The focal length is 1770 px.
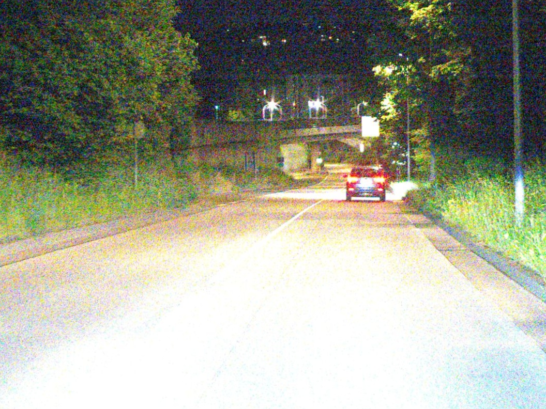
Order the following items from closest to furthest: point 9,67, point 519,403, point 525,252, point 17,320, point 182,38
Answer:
point 519,403, point 17,320, point 525,252, point 9,67, point 182,38

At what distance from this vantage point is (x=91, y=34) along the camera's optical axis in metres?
44.6

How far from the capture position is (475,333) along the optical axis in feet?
51.2

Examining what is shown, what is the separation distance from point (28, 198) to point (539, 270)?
14505 mm

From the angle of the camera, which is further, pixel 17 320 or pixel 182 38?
pixel 182 38

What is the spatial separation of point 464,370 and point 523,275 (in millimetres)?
10101

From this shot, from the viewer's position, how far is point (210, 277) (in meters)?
23.0

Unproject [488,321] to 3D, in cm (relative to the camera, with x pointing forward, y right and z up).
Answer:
(1677, 205, -110)

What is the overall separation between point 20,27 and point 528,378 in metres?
33.1

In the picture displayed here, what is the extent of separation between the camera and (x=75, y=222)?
34.4 metres

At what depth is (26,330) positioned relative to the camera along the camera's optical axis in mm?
15804

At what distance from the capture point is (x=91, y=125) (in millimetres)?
44552

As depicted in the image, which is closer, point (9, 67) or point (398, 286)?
point (398, 286)

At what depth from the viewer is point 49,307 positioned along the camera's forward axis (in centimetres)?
1833

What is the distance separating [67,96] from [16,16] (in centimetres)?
284

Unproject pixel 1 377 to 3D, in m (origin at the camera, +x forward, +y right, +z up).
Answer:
(12.43, -1.88, -1.20)

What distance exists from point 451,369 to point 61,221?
68.3 feet

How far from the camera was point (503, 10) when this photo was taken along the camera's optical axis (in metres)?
42.8

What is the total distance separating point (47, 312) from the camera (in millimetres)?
17528

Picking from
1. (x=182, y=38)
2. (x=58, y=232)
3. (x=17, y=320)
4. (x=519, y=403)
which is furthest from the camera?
(x=182, y=38)

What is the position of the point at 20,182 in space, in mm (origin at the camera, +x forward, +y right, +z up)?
(36348, -5127, 456)

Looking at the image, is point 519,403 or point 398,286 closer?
point 519,403

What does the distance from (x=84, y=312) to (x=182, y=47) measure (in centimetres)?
3876
